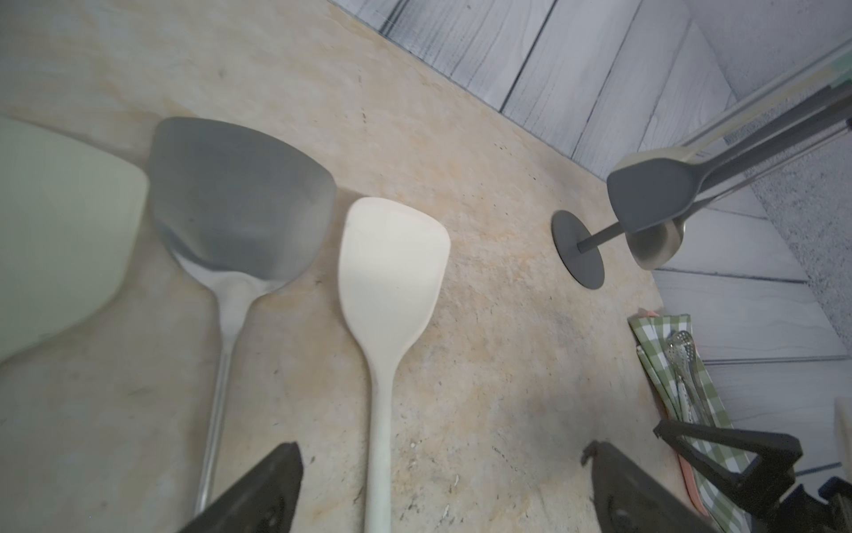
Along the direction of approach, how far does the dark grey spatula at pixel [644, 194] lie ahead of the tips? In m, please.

about 0.320 m

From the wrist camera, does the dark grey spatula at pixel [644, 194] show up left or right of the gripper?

right

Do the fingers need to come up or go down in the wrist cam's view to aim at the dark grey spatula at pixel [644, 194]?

up

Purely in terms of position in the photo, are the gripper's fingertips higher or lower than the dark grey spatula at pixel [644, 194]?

lower

